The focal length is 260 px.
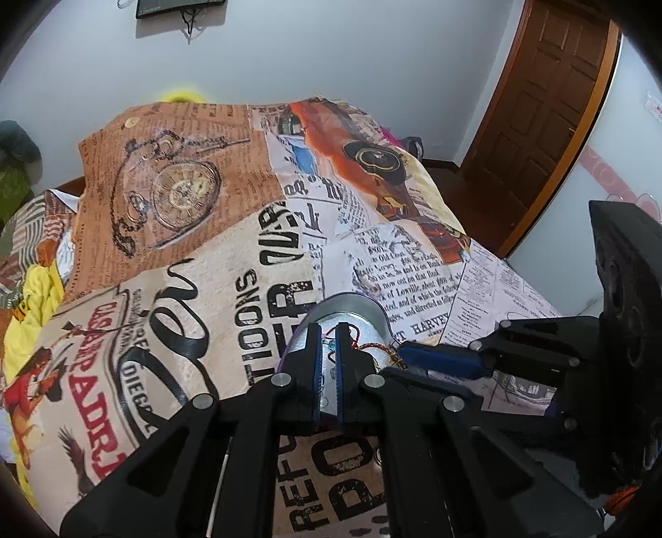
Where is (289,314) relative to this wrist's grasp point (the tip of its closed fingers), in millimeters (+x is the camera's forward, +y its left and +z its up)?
(71, 34, -4)

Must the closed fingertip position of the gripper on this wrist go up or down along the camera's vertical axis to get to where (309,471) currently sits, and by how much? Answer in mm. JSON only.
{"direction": "down", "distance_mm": 93}

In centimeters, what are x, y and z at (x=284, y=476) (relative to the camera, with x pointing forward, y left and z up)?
(11.7, 2.9, -13.2)

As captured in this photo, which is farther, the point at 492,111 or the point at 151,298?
the point at 492,111

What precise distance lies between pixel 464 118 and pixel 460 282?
201.6cm

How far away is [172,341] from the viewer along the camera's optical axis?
0.569 feet

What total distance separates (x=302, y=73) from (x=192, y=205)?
108.4 cm

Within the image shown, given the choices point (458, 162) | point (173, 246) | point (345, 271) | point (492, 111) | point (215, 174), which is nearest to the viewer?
point (345, 271)

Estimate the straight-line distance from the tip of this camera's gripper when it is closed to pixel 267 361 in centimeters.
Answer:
7.2

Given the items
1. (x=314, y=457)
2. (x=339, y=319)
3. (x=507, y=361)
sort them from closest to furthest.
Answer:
(x=507, y=361)
(x=314, y=457)
(x=339, y=319)

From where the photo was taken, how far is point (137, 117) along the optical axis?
0.324 m

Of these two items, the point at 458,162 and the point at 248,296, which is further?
the point at 458,162

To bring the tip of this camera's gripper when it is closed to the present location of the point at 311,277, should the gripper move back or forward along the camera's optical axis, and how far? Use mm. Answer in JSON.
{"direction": "forward", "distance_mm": 89}

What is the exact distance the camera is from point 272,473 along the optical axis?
0.045m

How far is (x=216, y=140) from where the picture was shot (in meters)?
0.397

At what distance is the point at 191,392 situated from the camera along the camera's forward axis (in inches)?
6.18

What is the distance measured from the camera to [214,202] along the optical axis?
0.355m

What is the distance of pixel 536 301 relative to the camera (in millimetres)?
250

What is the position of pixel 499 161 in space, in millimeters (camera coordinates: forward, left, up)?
(1503, -1278, 802)

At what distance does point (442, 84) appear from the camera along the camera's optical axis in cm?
127.7

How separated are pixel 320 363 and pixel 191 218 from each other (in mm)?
354

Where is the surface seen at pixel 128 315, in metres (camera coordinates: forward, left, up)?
(0.207, 0.222, -0.054)

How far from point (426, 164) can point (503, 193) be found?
0.672 metres

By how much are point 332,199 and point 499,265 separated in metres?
0.248

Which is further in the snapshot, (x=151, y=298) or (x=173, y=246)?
(x=173, y=246)

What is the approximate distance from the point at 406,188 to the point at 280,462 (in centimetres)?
56.0

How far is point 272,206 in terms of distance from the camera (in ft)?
0.960
